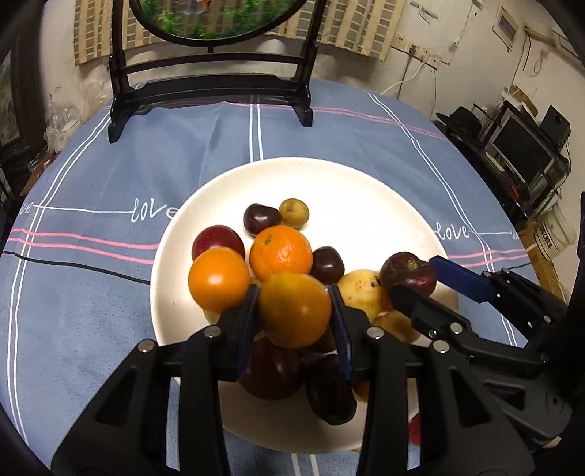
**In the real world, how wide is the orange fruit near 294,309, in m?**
0.033m

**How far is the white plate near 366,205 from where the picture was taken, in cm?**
22.9cm

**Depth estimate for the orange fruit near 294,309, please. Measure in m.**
0.092m

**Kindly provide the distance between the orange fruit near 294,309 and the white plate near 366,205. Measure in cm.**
16.9cm

